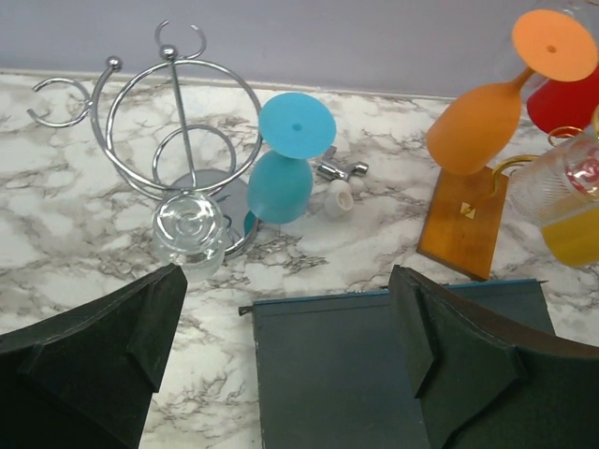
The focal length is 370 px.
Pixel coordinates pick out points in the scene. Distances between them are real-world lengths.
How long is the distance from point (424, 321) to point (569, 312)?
654mm

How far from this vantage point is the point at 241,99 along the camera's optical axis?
64.6cm

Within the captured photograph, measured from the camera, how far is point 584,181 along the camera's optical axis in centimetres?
31.6

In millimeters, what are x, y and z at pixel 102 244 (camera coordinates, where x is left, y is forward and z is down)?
(283, 514, 22)

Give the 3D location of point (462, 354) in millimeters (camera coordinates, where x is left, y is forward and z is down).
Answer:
(-38, 87, 30)

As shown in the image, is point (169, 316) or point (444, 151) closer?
point (169, 316)

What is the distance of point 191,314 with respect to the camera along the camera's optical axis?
1.648 ft

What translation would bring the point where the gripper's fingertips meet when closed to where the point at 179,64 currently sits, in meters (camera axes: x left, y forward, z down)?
(0.115, 0.209, -0.181)

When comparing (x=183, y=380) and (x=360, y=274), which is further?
(x=360, y=274)

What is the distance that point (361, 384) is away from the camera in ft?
1.53

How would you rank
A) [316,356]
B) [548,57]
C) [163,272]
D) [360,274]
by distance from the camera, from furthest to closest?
[360,274] → [316,356] → [548,57] → [163,272]

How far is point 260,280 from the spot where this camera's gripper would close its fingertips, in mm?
395

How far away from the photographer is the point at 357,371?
47.2cm

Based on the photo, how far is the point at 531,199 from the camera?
1.165 feet

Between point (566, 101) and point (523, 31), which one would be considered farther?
point (566, 101)

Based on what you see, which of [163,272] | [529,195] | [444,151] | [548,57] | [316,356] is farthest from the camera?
[316,356]

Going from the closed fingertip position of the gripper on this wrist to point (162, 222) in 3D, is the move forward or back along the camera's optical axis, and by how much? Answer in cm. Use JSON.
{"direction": "forward", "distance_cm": 14.9}

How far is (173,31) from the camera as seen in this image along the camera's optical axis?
56.4 cm

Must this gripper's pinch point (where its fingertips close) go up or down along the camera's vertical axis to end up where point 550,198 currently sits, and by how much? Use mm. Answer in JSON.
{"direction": "up", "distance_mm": 47}

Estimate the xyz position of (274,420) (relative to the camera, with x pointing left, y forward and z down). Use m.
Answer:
(0.033, 0.435, 0.228)

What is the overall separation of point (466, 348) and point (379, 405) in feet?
1.41

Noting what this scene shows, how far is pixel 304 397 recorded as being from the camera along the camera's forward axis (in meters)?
0.45

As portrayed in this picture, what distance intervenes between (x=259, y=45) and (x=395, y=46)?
23.0 cm

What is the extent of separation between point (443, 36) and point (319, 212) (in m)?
0.36

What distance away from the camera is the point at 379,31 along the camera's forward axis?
0.59m

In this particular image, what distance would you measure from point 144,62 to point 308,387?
0.57 meters

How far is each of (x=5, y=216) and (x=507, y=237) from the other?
0.79 metres
